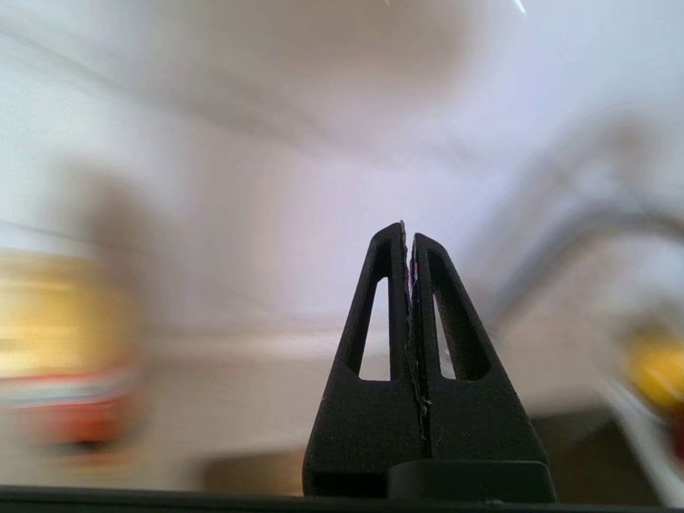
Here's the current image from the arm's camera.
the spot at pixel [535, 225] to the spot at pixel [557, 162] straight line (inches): 3.1
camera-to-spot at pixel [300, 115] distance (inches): 10.5
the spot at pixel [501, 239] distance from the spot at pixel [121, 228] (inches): 12.3
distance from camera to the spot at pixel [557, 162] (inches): 13.9
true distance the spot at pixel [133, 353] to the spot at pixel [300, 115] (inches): 10.8
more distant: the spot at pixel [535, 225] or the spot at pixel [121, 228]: spot at pixel [535, 225]
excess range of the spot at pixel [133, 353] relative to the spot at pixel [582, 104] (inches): 4.0
